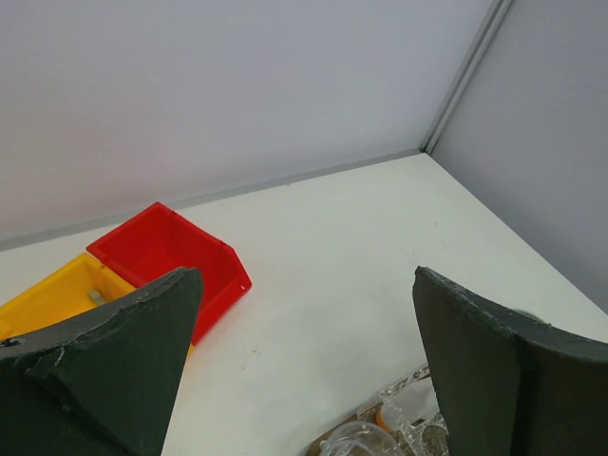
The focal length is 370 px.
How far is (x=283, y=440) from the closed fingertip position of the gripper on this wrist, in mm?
365

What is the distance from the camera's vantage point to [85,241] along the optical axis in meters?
0.567

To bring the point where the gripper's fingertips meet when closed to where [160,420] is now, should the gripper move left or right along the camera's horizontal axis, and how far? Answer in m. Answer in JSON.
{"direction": "left", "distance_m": 0.044}

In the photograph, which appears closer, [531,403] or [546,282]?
[531,403]

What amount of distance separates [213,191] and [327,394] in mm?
423

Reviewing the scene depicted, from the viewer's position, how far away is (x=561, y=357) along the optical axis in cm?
6.2

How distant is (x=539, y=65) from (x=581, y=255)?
1.245ft

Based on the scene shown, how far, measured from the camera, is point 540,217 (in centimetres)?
77.8

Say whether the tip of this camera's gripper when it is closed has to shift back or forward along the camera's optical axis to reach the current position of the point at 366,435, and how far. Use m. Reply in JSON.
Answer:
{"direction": "forward", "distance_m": 0.222}

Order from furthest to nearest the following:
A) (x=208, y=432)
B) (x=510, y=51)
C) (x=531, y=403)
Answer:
(x=510, y=51) > (x=208, y=432) > (x=531, y=403)

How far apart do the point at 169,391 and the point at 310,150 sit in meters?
0.691

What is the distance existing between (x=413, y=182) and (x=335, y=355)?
47.3 cm

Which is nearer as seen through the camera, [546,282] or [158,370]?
[158,370]

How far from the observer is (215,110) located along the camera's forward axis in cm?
58.8

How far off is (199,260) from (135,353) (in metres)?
0.470

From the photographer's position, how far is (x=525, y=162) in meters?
0.774

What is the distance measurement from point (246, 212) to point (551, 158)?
0.607 meters

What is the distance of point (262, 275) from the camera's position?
588mm

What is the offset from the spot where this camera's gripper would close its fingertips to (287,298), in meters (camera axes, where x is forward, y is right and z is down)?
(0.420, -0.026, 0.084)

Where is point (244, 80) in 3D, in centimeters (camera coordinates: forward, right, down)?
(57.6, -9.3, -23.5)

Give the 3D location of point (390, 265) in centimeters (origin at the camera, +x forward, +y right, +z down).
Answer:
(65.6, 15.2, 5.9)

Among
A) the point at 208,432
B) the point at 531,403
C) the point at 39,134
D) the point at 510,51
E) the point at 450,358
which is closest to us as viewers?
the point at 531,403

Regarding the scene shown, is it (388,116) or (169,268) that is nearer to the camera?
(169,268)

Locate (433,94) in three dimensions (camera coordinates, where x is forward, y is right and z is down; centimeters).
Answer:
(84.6, 29.5, -31.4)

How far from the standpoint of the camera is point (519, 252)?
2.452ft

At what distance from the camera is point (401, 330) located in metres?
0.569

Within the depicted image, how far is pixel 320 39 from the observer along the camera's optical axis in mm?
591
